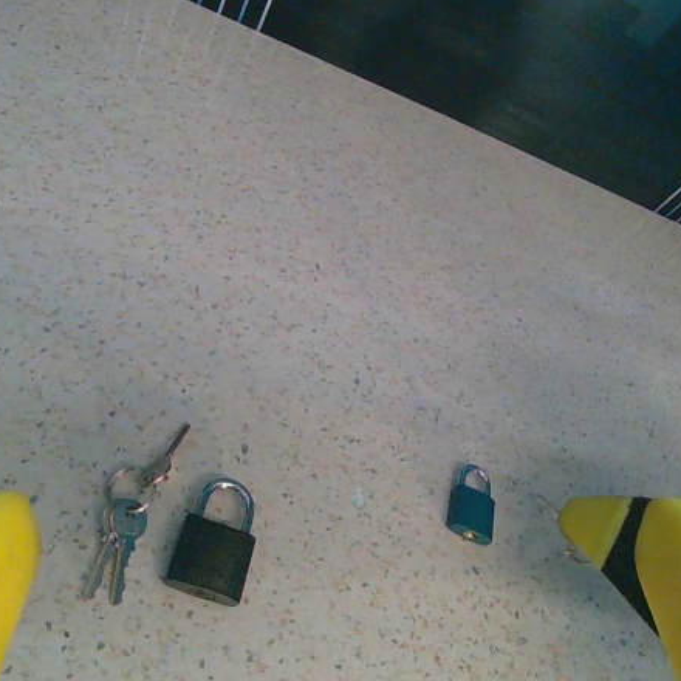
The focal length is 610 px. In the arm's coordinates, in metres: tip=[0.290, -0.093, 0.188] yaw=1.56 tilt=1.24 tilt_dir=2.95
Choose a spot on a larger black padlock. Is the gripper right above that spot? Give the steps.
Larger black padlock: pixel (211, 561)
Where the gripper would land: below the image
Error right in the image ≈ 0.028 m
Error up in the image ≈ 0.048 m
Image right, in the arm's axes = (cos(yaw), sin(yaw)) = (cos(1.56), sin(1.56)) = (0.011, 1.000)
Image up, in the arm's axes = (-sin(yaw), cos(yaw)) = (-1.000, 0.011)
Move = error right · image right + error up · image up = 0.028 · (0.011, 1.000) + 0.048 · (-1.000, 0.011) = (-0.048, 0.029) m
Target = tip + move = (0.290, -0.093) + (-0.048, 0.029) = (0.242, -0.064) m
Distance to move = √((-0.048)² + 0.029²) = 0.056 m
Lined up (within 0.02 m)? 0.056 ≥ 0.02, so no
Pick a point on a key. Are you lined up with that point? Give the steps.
Key: pixel (129, 525)
Where the gripper would land: below the image
Error right in the image ≈ -0.006 m
Error up in the image ≈ 0.060 m
Image right, in the arm's axes = (cos(yaw), sin(yaw)) = (cos(1.56), sin(1.56)) = (0.011, 1.000)
Image up, in the arm's axes = (-sin(yaw), cos(yaw)) = (-1.000, 0.011)
Move = error right · image right + error up · image up = -0.006 · (0.011, 1.000) + 0.060 · (-1.000, 0.011) = (-0.060, -0.005) m
Target = tip + move = (0.290, -0.093) + (-0.060, -0.005) = (0.230, -0.098) m
Distance to move = √((-0.060)² + (-0.005)²) = 0.060 m
Lined up (within 0.02 m)? 0.060 ≥ 0.02, so no
